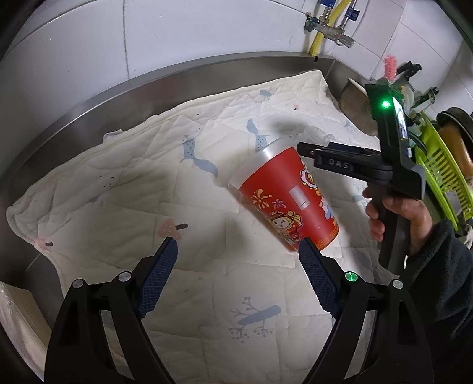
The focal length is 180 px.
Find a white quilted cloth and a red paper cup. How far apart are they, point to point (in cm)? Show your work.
White quilted cloth: pixel (102, 211), depth ≈ 16.9 cm
Red paper cup: pixel (276, 180), depth ≈ 16.5 cm
Gap across the image ≈ 19.6 cm
Depth gap = 16.9 - 16.5 = 0.4 cm
Total distance = sqrt(gap across the image^2 + depth gap^2) = sqrt(19.6^2 + 0.4^2) = 19.6 cm
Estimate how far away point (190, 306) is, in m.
0.152
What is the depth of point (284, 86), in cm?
34.2
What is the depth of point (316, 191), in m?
0.172
